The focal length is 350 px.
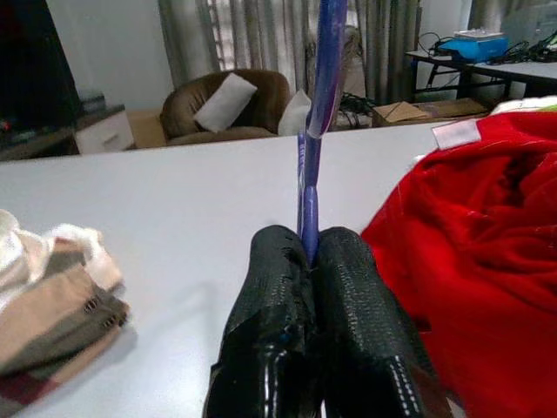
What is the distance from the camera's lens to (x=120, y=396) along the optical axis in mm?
222

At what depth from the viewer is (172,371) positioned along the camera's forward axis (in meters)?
0.234

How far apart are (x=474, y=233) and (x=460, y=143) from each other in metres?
0.063

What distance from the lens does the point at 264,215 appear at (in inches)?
16.40

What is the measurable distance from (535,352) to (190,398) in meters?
0.185

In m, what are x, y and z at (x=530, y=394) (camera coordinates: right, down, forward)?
(0.108, 0.081, 0.149)

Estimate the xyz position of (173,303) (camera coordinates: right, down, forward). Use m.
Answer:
(-0.087, 0.082, 0.293)

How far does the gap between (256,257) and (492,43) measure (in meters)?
1.611

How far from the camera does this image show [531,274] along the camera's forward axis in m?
0.151

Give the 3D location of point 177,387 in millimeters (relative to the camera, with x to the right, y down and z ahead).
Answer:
(-64, 116, 222)

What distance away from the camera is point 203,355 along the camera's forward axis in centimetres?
24.3

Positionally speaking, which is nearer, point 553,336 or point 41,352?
point 553,336

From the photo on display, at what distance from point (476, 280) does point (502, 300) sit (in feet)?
0.060

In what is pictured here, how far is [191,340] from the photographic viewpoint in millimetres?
255

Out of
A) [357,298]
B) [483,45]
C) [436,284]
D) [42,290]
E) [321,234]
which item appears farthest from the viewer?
[483,45]

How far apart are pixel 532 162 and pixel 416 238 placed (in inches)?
3.12

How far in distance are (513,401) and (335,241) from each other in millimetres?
133

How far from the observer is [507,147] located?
0.682ft

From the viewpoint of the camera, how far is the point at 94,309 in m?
0.247

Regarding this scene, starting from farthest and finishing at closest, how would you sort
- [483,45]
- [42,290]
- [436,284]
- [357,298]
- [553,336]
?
[483,45], [42,290], [436,284], [553,336], [357,298]

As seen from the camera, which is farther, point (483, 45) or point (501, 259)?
point (483, 45)

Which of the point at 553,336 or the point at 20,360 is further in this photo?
the point at 20,360

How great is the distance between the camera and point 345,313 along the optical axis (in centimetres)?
6.5
